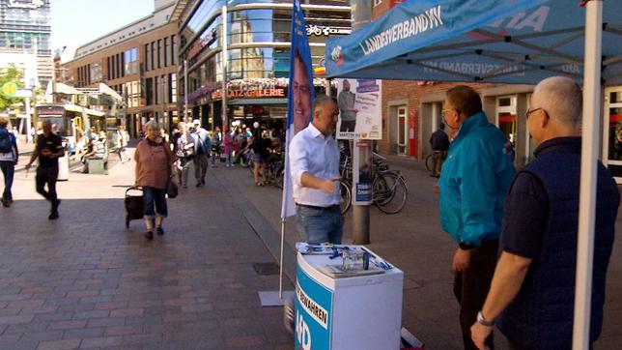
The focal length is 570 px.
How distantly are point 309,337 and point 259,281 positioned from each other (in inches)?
116

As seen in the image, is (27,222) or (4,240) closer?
(4,240)

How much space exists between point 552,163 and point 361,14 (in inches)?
209

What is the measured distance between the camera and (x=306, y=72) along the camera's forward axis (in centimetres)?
477

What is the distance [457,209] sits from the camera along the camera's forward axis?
317cm

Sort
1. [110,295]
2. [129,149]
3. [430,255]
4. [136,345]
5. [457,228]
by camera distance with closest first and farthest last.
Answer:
[457,228], [136,345], [110,295], [430,255], [129,149]

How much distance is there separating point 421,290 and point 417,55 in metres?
2.27

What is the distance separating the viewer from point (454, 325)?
4465 millimetres

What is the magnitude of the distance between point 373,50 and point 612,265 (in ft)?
12.0

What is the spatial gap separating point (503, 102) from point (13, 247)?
15.6 metres

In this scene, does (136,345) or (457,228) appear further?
(136,345)

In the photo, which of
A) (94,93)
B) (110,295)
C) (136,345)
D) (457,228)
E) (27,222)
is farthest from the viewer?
(94,93)

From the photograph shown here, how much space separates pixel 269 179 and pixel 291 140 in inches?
435

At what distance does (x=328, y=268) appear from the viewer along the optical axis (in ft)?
9.73

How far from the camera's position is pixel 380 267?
3.04 m

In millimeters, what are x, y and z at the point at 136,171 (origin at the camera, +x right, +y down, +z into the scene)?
(-2500, -48, 8133)

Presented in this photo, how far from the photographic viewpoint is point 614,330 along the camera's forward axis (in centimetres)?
423

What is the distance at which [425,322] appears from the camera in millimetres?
4543

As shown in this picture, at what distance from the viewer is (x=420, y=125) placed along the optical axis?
77.8 feet

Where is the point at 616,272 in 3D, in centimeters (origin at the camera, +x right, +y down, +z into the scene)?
(315, 100, 584)

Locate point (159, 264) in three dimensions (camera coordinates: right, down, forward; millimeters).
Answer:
(-1767, 1044, 6629)

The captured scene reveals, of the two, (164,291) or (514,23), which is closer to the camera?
(514,23)

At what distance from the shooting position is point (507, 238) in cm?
213
